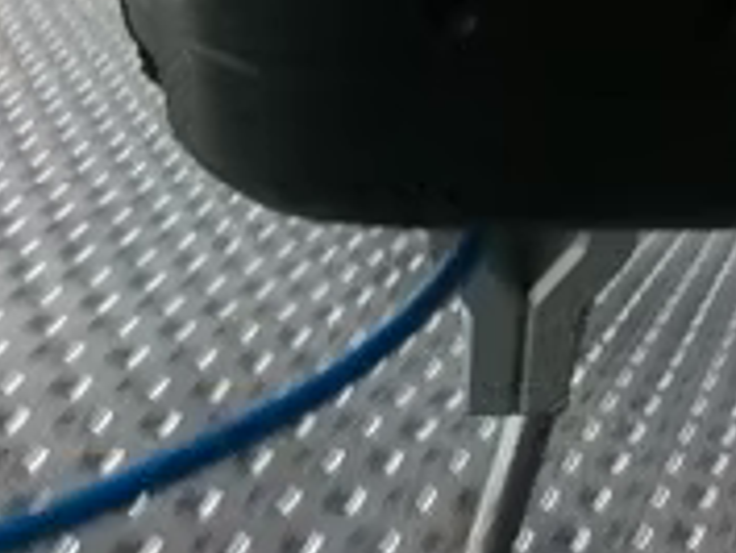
Q1. How much distance separates the camera from the thin post at (x=496, y=513)?
A1. 20.7 centimetres.

Q2. How much distance separates the camera from point (x=93, y=401)?
A2. 24.8 centimetres.

Q3. How much distance separates the camera from point (x=613, y=151)?
A3. 9.0 centimetres.

